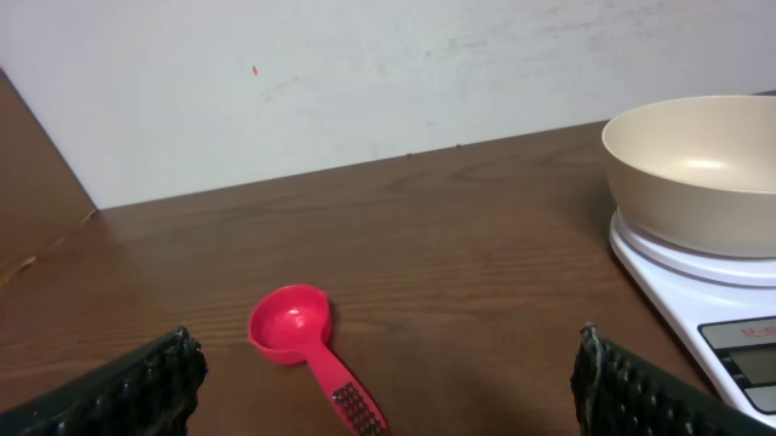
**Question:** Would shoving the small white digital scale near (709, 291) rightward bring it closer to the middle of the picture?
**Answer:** No.

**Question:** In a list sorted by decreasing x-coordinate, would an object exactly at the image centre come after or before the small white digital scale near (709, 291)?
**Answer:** After.

